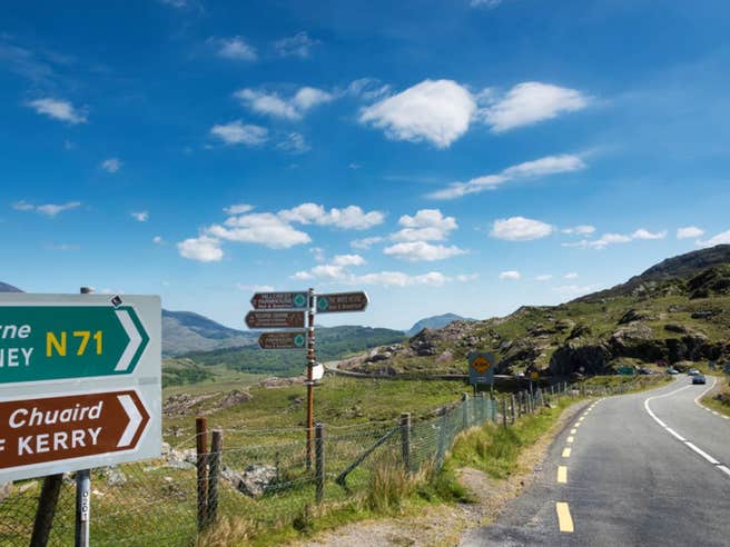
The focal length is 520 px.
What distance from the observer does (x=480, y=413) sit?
18.2 metres

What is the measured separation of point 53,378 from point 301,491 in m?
6.12

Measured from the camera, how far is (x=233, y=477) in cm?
1187

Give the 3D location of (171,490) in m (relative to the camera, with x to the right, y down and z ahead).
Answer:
(-4.05, 4.56, 10.52)

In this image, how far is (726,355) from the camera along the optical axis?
82.7m

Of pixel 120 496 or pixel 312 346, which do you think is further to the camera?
pixel 312 346

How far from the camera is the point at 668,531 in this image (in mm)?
8191

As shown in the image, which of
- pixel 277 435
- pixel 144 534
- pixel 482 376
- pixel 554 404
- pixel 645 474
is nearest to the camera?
pixel 144 534

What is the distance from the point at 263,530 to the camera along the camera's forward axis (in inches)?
279

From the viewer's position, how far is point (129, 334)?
513cm

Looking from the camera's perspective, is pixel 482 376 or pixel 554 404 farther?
pixel 554 404

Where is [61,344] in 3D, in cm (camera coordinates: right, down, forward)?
(-288, 67, 469)

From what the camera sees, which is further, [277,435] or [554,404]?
[277,435]

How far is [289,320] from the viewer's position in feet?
42.8

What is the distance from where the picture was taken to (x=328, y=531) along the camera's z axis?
7534 millimetres

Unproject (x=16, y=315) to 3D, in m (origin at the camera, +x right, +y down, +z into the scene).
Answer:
(-3.13, 0.38, 4.41)

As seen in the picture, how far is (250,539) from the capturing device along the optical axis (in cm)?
677

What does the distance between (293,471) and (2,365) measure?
903 centimetres

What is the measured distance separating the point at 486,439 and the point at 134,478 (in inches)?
358

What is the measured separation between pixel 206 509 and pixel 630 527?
21.4 feet

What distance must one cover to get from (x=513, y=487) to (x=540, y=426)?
13.0 metres

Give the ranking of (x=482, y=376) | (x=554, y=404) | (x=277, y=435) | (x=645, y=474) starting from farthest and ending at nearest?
(x=277, y=435) → (x=554, y=404) → (x=482, y=376) → (x=645, y=474)

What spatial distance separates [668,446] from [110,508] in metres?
16.1
